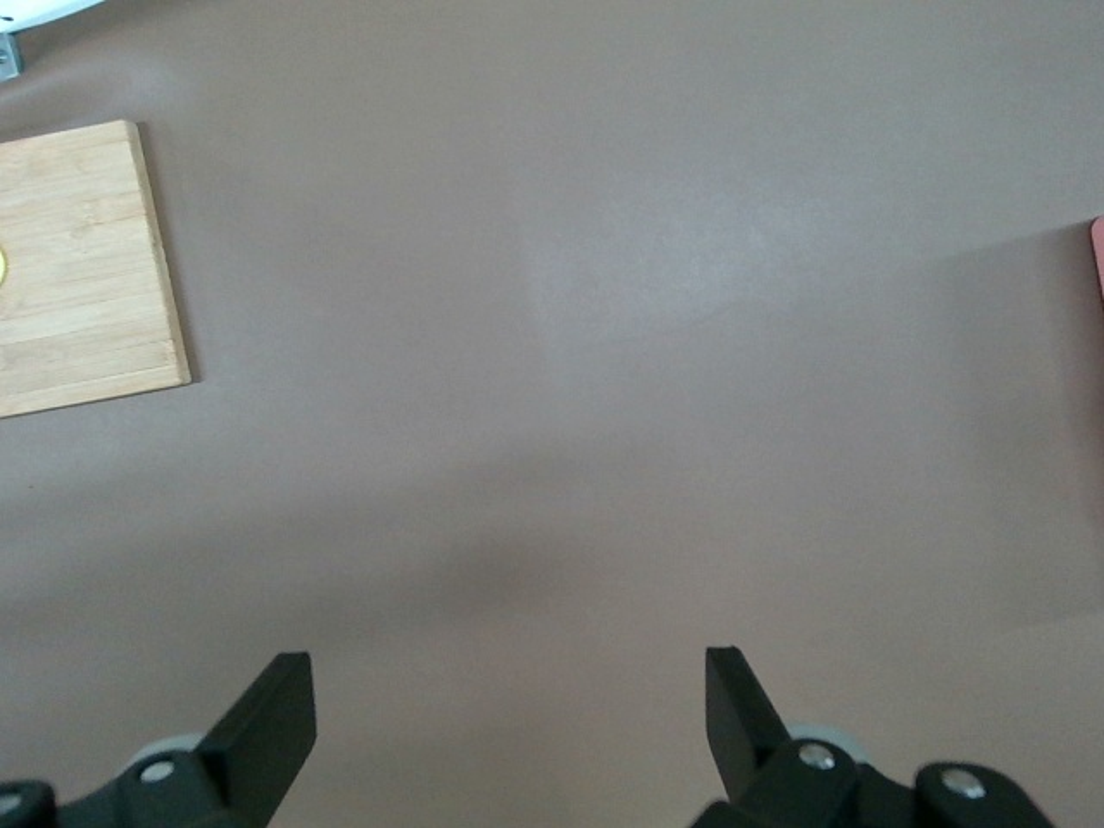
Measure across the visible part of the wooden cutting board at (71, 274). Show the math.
True span: about 24.0 cm
Edges: (46, 134), (95, 399)
Apparent span = sqrt((95 - 46)^2 + (399 - 134)^2) = 269 px
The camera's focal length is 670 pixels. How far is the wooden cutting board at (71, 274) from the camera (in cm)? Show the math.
Depth = focal length * true span / apparent span = 670 * 24.0 / 269 = 59.8 cm
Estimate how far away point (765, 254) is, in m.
0.576
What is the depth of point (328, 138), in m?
0.593
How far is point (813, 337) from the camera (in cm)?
57.9
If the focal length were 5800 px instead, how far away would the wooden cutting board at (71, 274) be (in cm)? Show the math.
Depth = focal length * true span / apparent span = 5800 * 24.0 / 269 = 517.5 cm
